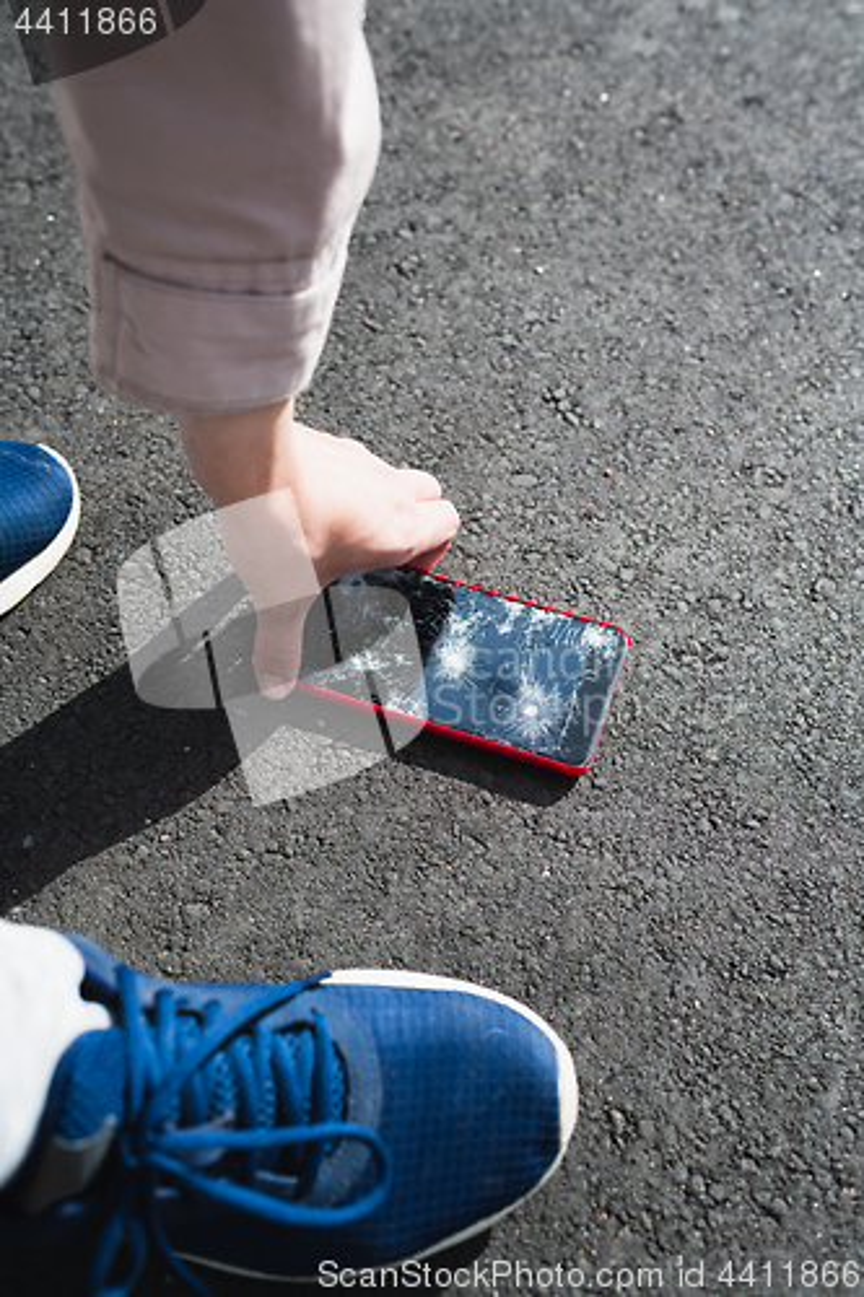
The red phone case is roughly 66 millimeters across.
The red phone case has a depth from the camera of 527 millimeters.
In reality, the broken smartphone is 63 millimeters wide.
